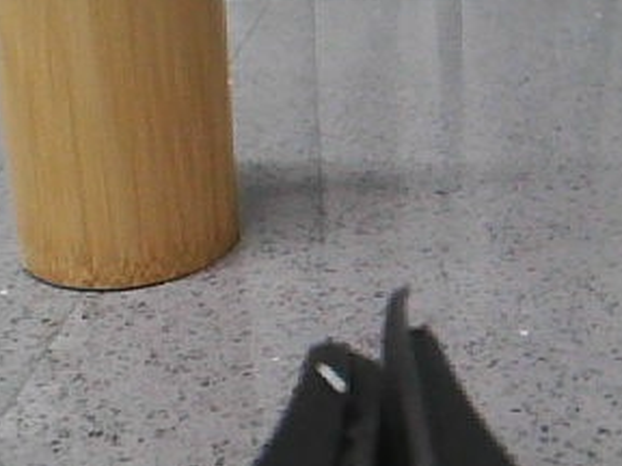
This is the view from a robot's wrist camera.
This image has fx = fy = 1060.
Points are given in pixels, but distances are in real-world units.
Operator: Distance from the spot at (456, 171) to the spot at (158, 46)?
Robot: 16.2 centimetres
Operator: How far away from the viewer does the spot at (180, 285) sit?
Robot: 37.5 centimetres
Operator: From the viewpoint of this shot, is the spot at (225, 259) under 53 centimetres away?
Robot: Yes
